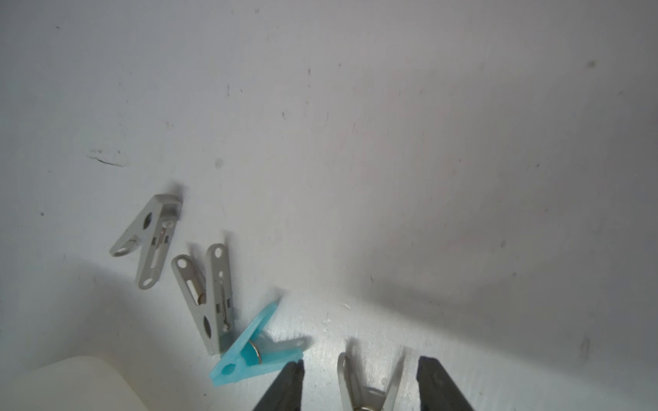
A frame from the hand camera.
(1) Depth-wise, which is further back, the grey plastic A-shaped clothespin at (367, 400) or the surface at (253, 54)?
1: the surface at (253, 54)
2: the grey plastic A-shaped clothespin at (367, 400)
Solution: 1
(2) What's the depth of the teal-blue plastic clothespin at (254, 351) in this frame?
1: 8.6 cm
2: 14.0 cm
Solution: 2
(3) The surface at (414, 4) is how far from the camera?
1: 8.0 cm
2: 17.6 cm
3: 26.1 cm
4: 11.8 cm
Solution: 4
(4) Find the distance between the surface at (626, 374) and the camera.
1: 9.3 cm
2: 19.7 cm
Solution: 1
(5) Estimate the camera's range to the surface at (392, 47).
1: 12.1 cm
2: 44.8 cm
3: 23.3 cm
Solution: 1
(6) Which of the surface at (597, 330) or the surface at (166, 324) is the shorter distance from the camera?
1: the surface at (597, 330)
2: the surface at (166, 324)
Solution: 1
